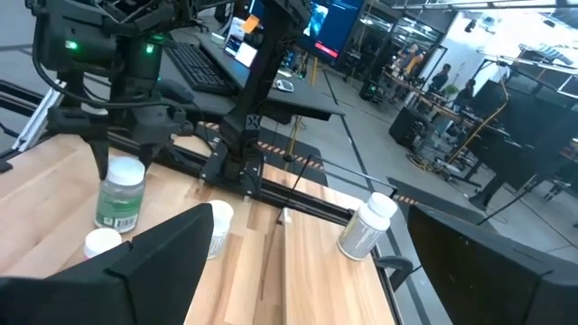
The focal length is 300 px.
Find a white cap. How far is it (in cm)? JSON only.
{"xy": [125, 174], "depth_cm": 41.7}
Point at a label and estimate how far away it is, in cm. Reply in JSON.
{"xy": [117, 210], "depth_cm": 43.3}
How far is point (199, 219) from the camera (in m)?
0.092
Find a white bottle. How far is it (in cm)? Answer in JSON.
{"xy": [368, 226], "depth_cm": 54.3}
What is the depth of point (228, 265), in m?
0.504
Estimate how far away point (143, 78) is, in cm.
37.5
